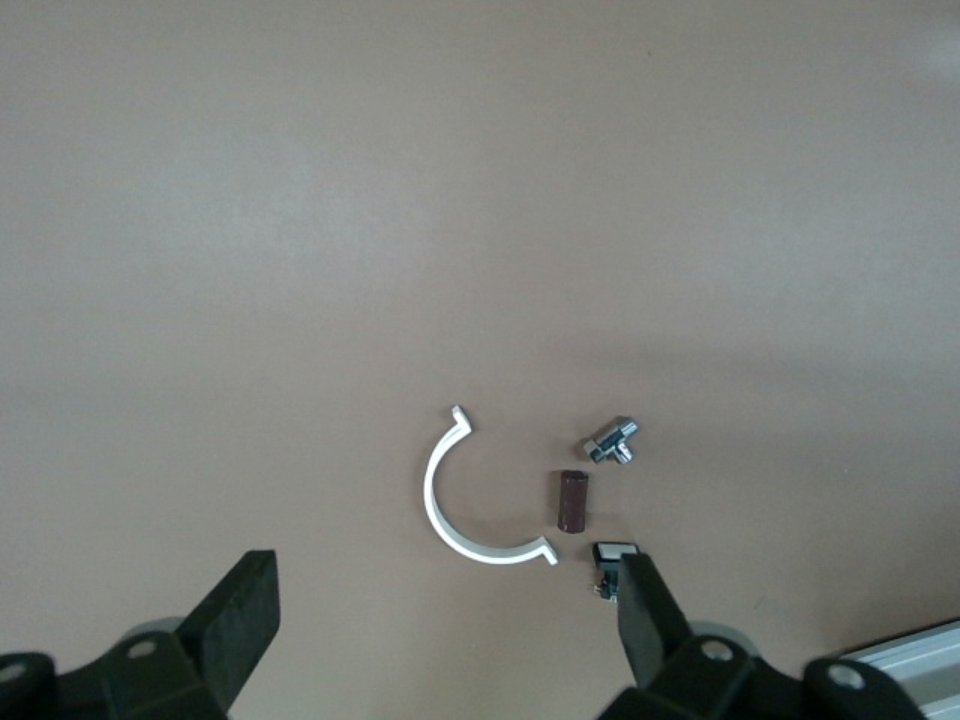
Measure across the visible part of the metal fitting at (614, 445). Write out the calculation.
Actual span ~ 5.8 cm
Opposite edges: (594, 461), (638, 427)
Span in pixels = sqrt((638 - 594)**2 + (461 - 427)**2) = 56 px
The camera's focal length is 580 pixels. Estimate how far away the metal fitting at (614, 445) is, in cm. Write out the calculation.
Distance from the camera = focal length * actual span / span in pixels = 580 * 5.8 / 56 = 60.1 cm
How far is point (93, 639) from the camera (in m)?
0.656
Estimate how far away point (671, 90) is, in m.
0.573
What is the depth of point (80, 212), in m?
0.587
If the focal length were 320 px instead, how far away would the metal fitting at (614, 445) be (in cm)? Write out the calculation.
Distance from the camera = focal length * actual span / span in pixels = 320 * 5.8 / 56 = 33.1 cm
